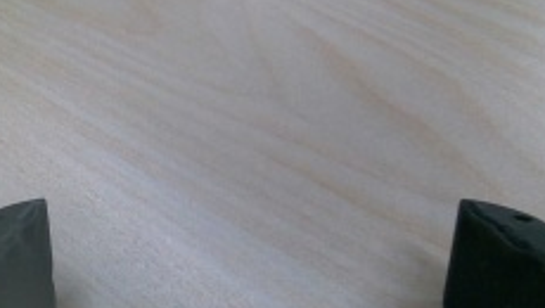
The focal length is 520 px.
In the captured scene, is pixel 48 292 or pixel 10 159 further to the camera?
pixel 10 159

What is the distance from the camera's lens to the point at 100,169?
0.113m

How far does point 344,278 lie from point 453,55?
7.1 cm

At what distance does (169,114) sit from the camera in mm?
123

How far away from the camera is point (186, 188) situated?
0.112 metres

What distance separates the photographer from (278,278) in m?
0.103

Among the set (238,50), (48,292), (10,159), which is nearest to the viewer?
(48,292)

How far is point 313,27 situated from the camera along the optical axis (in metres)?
0.145

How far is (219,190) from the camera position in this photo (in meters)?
0.113

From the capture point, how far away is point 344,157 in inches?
4.78

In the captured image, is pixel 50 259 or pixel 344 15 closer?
pixel 50 259

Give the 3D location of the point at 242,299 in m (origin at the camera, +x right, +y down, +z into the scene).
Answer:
(-0.006, 0.029, 0.100)

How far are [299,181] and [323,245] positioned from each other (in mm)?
16

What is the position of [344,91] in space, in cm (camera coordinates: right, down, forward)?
(1.7, -1.5, 13.3)

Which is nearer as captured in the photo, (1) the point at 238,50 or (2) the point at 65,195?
(2) the point at 65,195

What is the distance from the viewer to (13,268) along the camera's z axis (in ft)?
0.234

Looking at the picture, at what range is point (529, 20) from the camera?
0.503 feet

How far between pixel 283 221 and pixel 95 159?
0.147 ft

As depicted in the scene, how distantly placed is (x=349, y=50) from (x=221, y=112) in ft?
0.129

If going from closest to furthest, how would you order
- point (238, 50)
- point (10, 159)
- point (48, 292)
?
1. point (48, 292)
2. point (10, 159)
3. point (238, 50)

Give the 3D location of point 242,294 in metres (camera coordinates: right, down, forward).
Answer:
(-0.006, 0.028, 0.100)

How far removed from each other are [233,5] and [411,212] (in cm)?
7.4

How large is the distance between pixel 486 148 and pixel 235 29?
0.227ft
